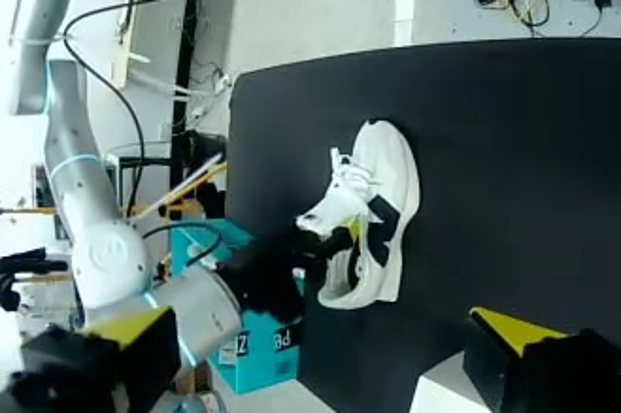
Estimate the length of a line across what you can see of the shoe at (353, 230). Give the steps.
True span ≈ 28.3 cm
Endpoints: (335, 308), (379, 121)
Apparent span = sqrt((379 - 335)^2 + (308 - 121)^2) = 192 px
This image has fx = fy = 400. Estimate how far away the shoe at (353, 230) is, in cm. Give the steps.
Depth = focal length * true span / apparent span = 400 * 28.3 / 192 = 59.0 cm
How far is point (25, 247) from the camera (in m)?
2.740
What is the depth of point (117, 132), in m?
3.169
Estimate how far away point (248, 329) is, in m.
0.727
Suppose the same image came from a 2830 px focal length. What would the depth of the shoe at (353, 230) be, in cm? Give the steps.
Depth = focal length * true span / apparent span = 2830 * 28.3 / 192 = 417.1 cm
